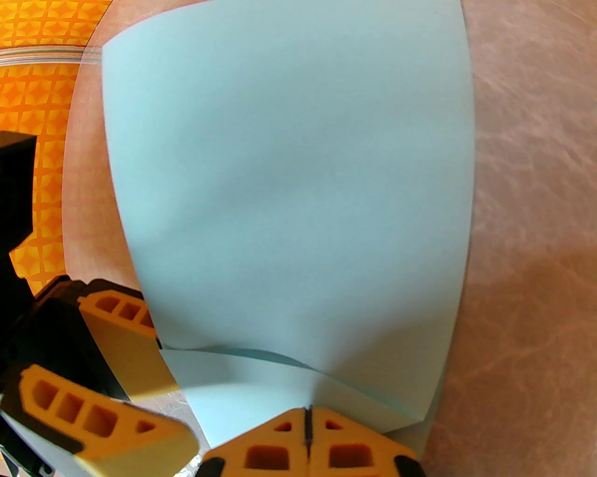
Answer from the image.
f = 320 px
how far away is the spot at (113, 434) from the camera in this shot
Answer in a sentence. -> The camera is separated from the spot at (113, 434) by 0.063 metres.
Which is closer to the camera if you compare the spot at (99, 366) and the spot at (381, 63)? Answer in a sentence. -> Between the spot at (99, 366) and the spot at (381, 63), the one more in the foreground is the spot at (381, 63).
Which is farther out, the spot at (468, 389) or the spot at (92, 165)? Answer in a sentence. -> Of the spot at (468, 389) and the spot at (92, 165), the one with the larger depth is the spot at (92, 165).
